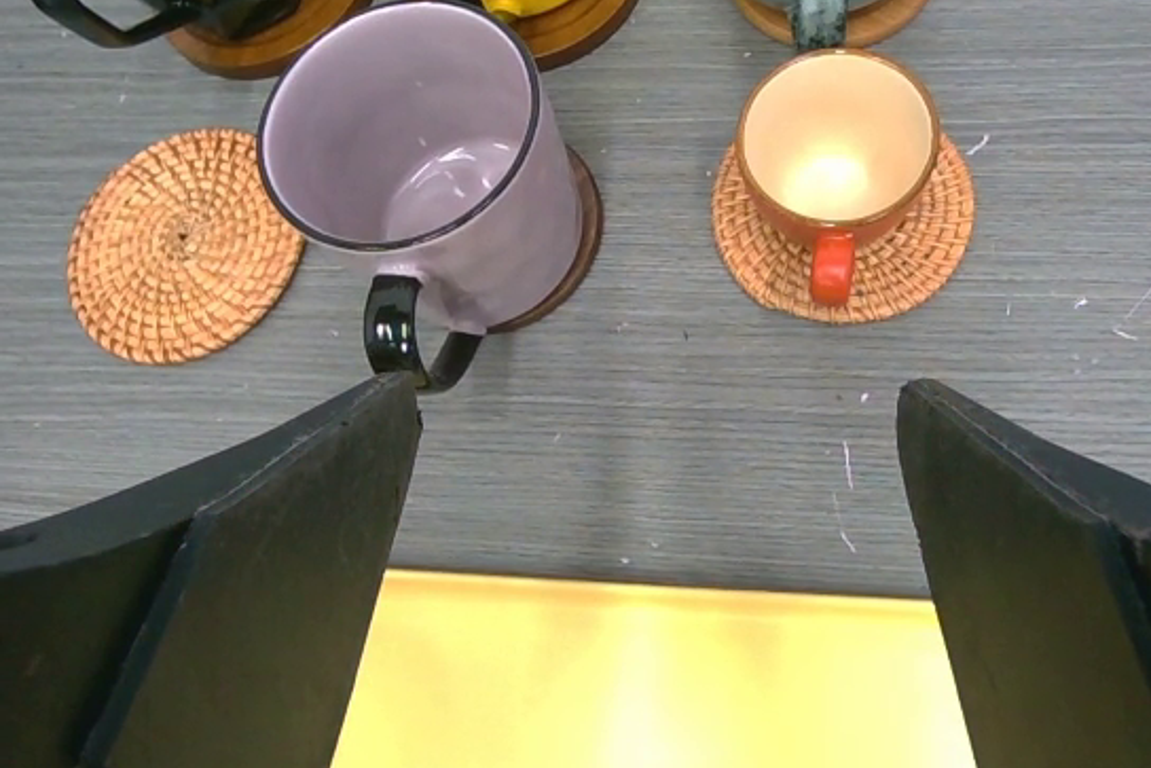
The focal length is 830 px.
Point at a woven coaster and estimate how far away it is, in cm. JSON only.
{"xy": [180, 259], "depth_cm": 34.7}
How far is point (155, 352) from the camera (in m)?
0.334
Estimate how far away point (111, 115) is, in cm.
38.3
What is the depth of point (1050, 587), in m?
0.090
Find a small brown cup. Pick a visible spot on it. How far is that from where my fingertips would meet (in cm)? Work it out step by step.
Where the fingertips would meet: pixel (653, 394), depth ≈ 14.9 cm
Small brown cup: pixel (838, 128), depth ≈ 27.1 cm
Ahead = object depth − fingertip depth = 27.1 − 14.9 = 12.2 cm
Right of the fingertips ≈ 5.9 cm
Down from the fingertips ≈ -7.2 cm
Distance = √(ahead² + right² + down²) = √(12.2² + 5.9² + (-7.2)²) = 15.3 cm
